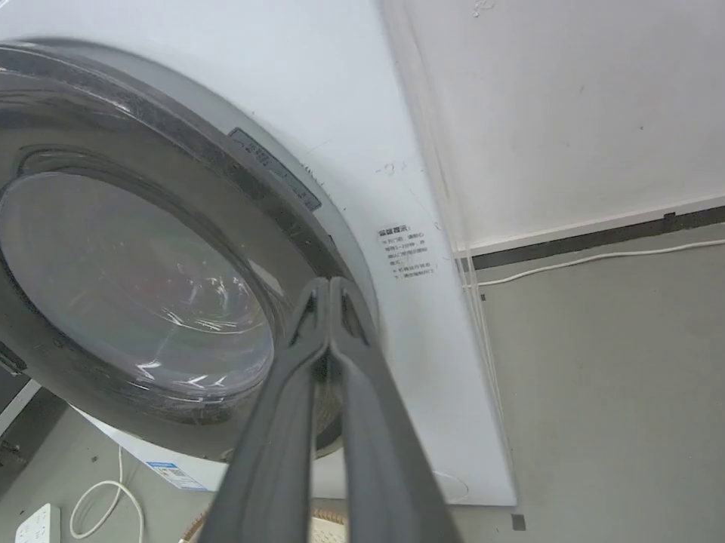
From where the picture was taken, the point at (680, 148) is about 71.7 centimeters away.
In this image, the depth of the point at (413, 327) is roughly 31.5 centimeters.
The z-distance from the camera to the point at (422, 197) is 24.0 centimeters.
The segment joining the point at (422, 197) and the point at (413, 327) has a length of 12.0 centimeters.
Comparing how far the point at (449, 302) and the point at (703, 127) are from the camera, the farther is the point at (703, 127).
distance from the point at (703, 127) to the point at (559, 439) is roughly 60.2 centimeters
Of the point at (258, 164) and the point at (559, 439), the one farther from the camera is the point at (559, 439).
